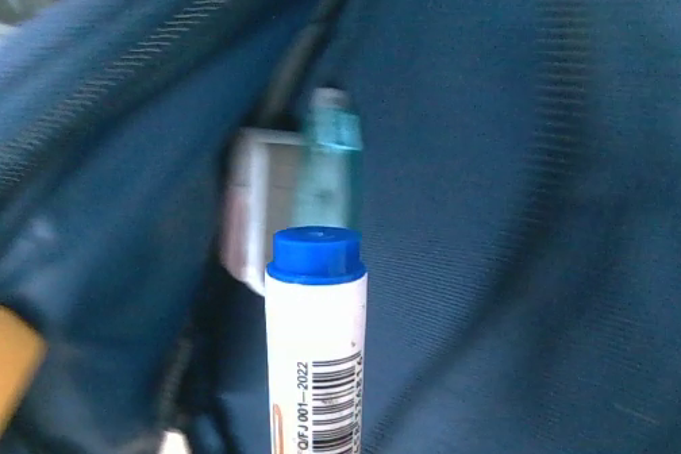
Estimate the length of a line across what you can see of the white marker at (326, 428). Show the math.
Real span ≈ 1.3 cm
Opposite edges: (270, 428), (361, 428)
Span in pixels = 361 - 270 = 91 px
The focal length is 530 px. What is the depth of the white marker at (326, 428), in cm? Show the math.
Depth = focal length * real span / span in pixels = 530 * 1.3 / 91 = 7.6 cm
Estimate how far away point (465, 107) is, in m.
0.150
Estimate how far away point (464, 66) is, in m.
0.150
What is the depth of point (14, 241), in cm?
12.2
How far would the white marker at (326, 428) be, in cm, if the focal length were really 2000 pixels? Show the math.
Depth = focal length * real span / span in pixels = 2000 * 1.3 / 91 = 28.6 cm
